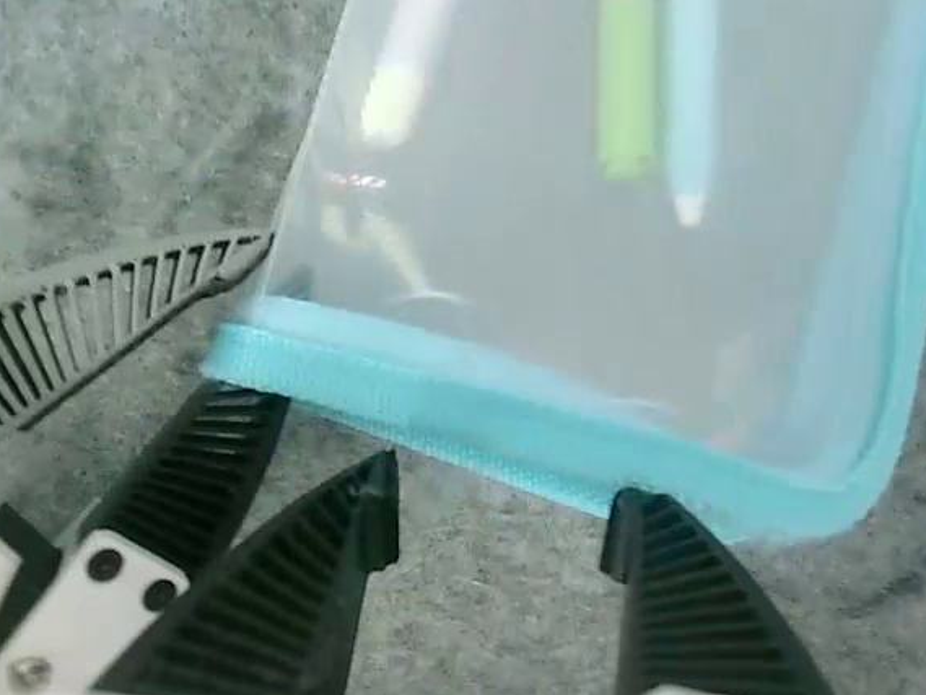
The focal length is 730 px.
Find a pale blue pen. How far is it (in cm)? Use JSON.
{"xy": [694, 109], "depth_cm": 21.9}
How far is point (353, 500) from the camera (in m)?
0.12
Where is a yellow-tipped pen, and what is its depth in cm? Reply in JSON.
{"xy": [399, 78], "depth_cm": 21.3}
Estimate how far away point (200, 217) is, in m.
0.22
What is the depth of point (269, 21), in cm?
20.8
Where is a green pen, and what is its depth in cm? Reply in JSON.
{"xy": [628, 70], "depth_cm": 21.7}
